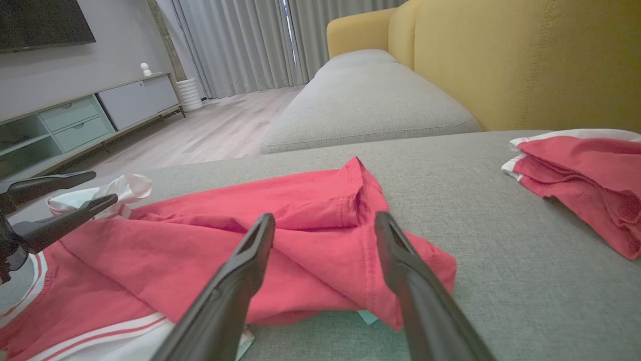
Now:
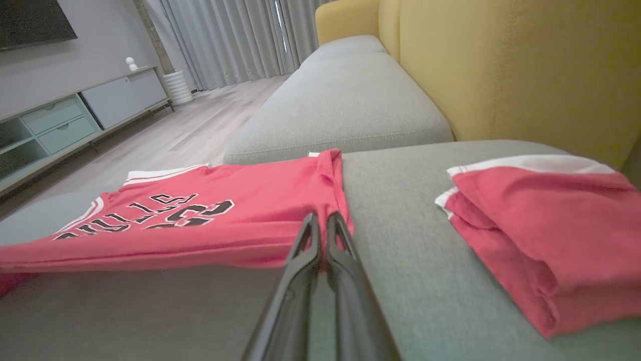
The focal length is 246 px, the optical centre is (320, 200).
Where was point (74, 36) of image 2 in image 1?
[93, 40]
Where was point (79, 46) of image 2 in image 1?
[96, 50]
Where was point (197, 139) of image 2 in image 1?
[210, 142]
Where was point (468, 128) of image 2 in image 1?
[497, 122]
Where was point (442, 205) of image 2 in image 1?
[510, 170]
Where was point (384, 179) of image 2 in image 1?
[444, 154]
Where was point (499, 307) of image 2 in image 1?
[584, 240]
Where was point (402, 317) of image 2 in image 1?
[503, 249]
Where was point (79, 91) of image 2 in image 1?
[96, 92]
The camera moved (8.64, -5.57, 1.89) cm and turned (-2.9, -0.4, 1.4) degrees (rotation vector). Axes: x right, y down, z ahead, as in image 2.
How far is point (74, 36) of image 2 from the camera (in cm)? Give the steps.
Match in image 1: (93, 40)
Lens distortion: too large to triangulate
Depth by eye ~ 195.2 cm
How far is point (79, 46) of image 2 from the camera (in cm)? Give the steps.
Match in image 1: (96, 50)
Lens distortion: too large to triangulate
Depth by eye ~ 205.8 cm
